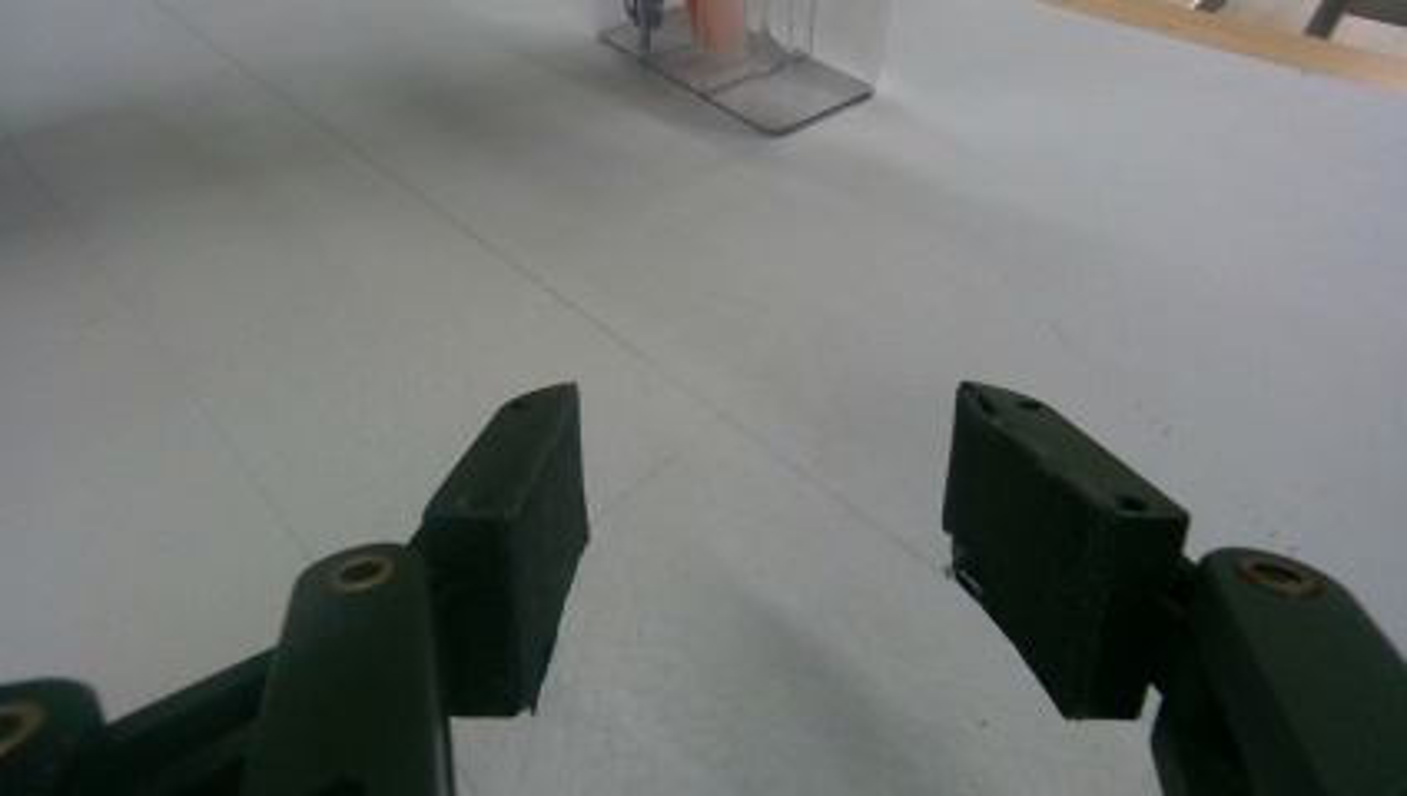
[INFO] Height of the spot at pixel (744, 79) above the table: 1.7 cm
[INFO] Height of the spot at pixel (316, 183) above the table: 0.0 cm
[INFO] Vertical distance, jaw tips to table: 5.0 cm
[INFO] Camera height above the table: 14.0 cm
